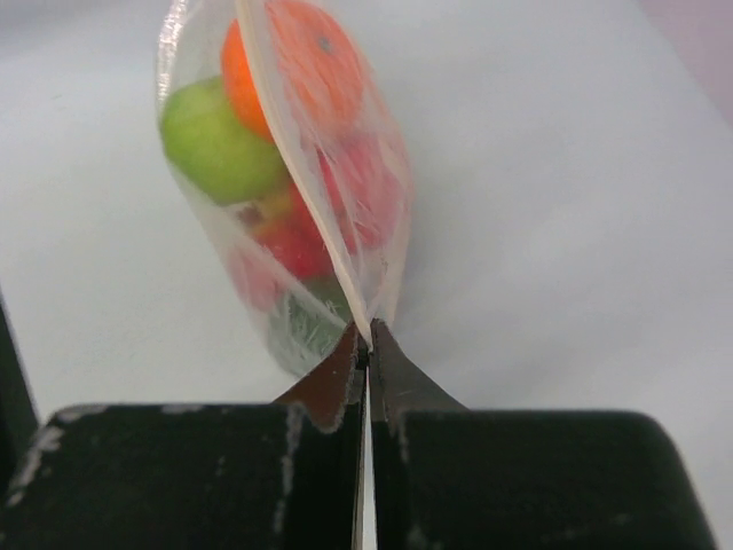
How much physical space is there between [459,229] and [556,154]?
13.2 cm

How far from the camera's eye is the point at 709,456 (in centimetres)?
37.2

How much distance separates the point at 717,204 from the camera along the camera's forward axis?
43.7 cm

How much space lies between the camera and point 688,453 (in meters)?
0.372

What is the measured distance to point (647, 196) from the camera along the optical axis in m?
0.436

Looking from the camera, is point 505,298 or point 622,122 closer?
point 505,298

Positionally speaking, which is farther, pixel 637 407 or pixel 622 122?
pixel 622 122

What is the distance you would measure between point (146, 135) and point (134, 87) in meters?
0.056

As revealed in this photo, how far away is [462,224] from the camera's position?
41.8 cm

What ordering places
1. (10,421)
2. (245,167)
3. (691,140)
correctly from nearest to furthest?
1. (245,167)
2. (10,421)
3. (691,140)

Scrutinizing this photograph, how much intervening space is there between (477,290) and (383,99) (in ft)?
0.697

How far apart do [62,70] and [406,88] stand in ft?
1.116

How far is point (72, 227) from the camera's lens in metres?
0.395

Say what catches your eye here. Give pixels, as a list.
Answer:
- strip [298, 159]

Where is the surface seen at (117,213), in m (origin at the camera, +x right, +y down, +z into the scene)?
(-0.229, -0.058, 0.401)

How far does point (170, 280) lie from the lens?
38.7 centimetres

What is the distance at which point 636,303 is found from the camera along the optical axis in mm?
406

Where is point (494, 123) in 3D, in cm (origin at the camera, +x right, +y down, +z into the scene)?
(12.3, -15.6, 45.0)
